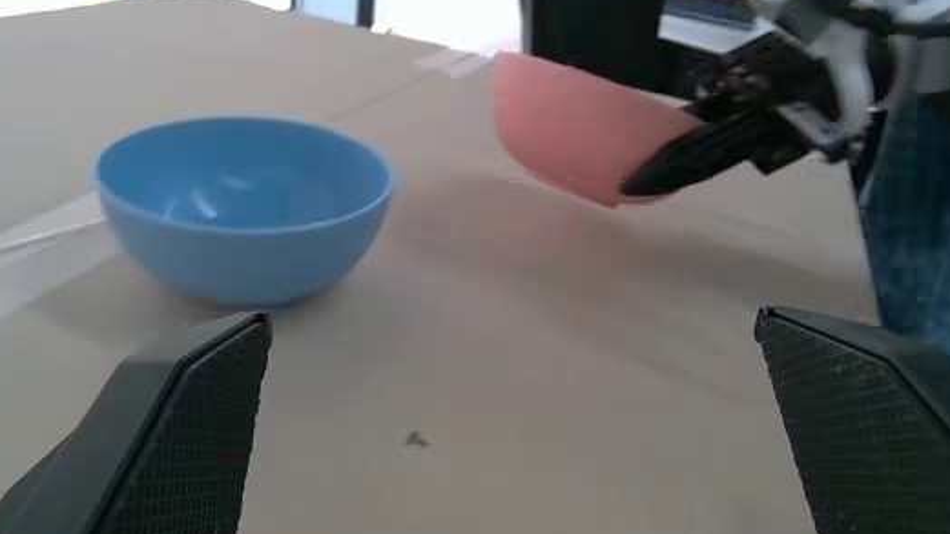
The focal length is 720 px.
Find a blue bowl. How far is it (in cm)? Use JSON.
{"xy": [243, 206], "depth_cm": 37.1}
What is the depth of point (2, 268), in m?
0.333
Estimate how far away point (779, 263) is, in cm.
42.8
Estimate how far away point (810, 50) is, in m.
0.348
